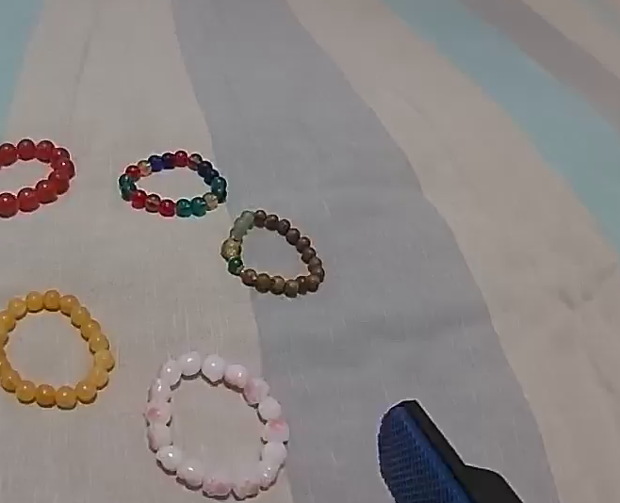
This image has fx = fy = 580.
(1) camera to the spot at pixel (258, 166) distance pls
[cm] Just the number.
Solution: 39.2
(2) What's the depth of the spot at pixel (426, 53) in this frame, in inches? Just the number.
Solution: 23.9
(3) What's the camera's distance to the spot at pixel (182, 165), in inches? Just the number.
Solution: 14.7
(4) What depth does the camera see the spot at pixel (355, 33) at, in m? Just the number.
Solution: 0.613
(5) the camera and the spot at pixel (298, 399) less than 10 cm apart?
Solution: no
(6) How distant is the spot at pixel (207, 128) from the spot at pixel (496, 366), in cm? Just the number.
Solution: 25.7
